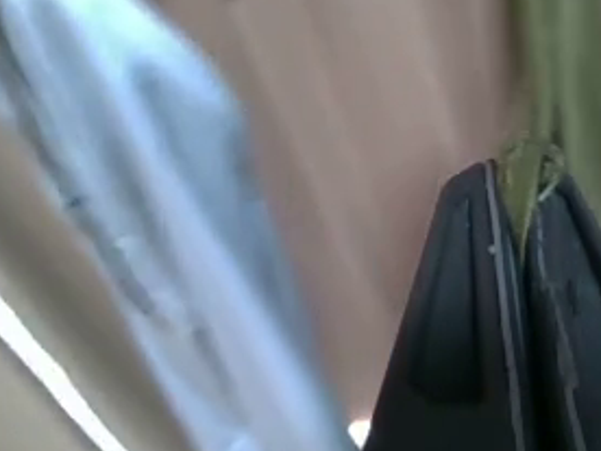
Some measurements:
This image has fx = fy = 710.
**Question:** Figure out whether point [351, 378] or point [9, 297] is nearer the camera.
**Answer:** That's point [9, 297].

**Question:** Find the depth of point [299, 44].
**Answer:** Depth: 0.824 metres.

**Question:** Estimate depth: point [340, 203].
**Answer:** It's 0.918 metres away.

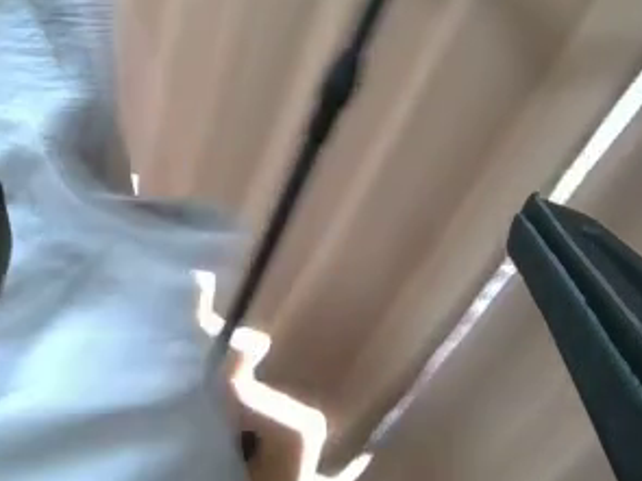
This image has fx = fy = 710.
**Question:** Figure out whether point [464, 88] or point [297, 260] is nearer the camera.
**Answer:** That's point [464, 88].

**Question:** Find the depth of point [292, 57].
**Answer:** Depth: 0.898 metres.

**Question:** Estimate depth: point [453, 316].
**Answer:** It's 0.869 metres away.

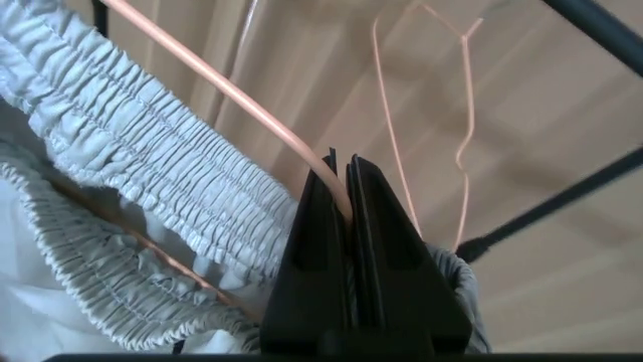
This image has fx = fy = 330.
**Question:** Find the depth of point [395, 58].
**Answer:** Depth: 0.606 metres.

**Question:** Estimate depth: point [583, 216].
**Answer:** It's 0.696 metres away.

